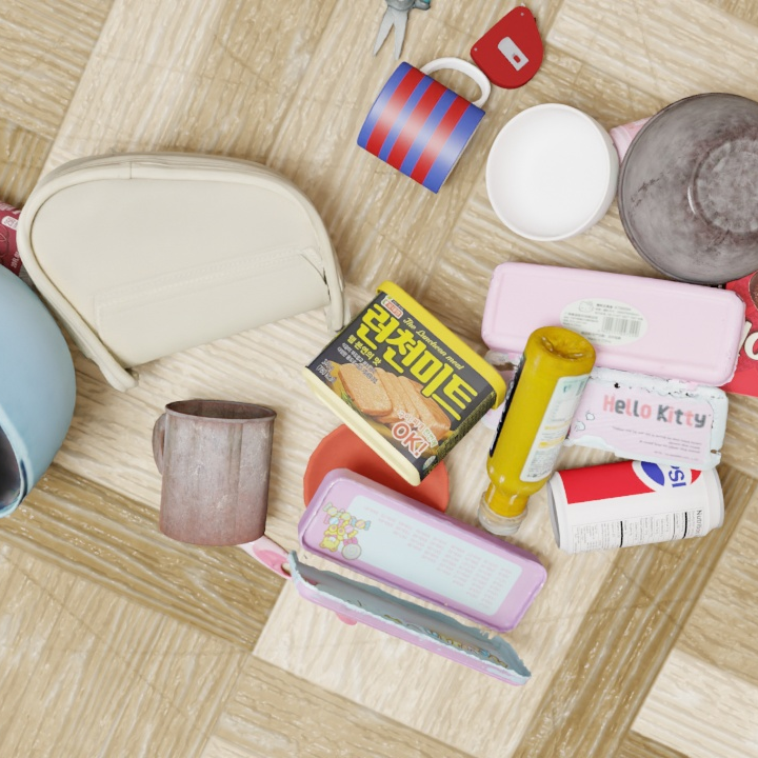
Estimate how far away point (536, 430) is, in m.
0.744
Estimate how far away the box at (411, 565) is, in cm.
76.5
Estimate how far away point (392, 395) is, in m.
0.731
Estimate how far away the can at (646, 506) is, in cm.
80.2
